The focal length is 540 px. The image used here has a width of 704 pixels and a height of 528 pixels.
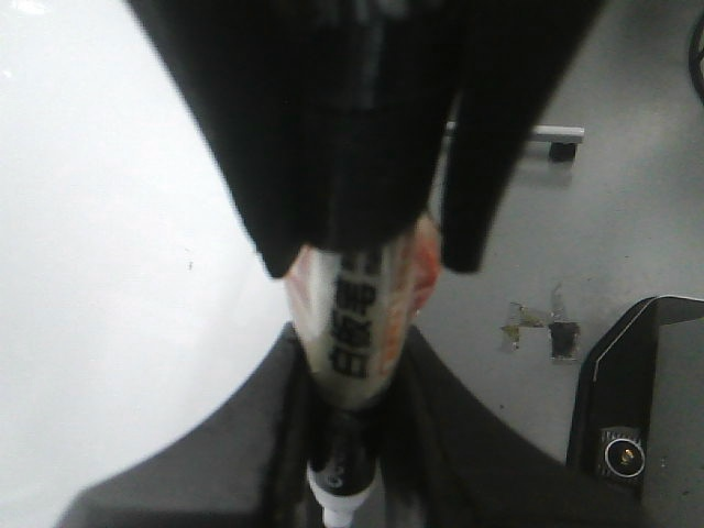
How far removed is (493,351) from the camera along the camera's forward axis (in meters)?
1.023

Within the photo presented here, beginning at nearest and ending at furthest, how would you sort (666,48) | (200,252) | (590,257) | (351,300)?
1. (351,300)
2. (200,252)
3. (590,257)
4. (666,48)

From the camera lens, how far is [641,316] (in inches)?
36.50

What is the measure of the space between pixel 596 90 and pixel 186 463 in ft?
4.509

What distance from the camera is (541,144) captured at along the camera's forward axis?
1.221 m

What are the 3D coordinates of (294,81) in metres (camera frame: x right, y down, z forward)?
(-0.007, -0.018, 0.061)

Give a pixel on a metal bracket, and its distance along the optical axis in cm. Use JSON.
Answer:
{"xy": [556, 138], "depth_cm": 118.3}

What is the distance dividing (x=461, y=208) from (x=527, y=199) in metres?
1.158

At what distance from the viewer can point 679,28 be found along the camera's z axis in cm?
126.5

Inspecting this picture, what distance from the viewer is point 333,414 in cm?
10.5

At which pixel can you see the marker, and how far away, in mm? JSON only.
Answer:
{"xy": [352, 319], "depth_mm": 88}

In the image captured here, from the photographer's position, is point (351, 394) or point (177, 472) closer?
point (177, 472)

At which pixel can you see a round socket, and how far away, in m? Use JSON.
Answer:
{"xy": [622, 452], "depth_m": 0.734}

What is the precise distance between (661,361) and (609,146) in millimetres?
595

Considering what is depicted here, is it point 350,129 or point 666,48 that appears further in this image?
point 666,48

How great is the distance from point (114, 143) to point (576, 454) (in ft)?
2.487

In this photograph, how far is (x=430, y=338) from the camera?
107.8 cm

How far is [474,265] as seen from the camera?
0.085m

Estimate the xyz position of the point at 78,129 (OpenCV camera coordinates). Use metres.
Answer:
(-0.158, -0.064, 0.313)

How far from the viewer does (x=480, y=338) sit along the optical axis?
1.044 metres
